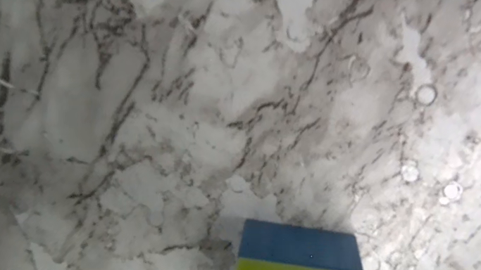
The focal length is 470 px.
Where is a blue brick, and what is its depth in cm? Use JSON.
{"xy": [299, 251], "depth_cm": 11.5}
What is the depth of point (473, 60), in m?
0.114
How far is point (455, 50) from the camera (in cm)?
11.3
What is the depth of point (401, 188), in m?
0.125
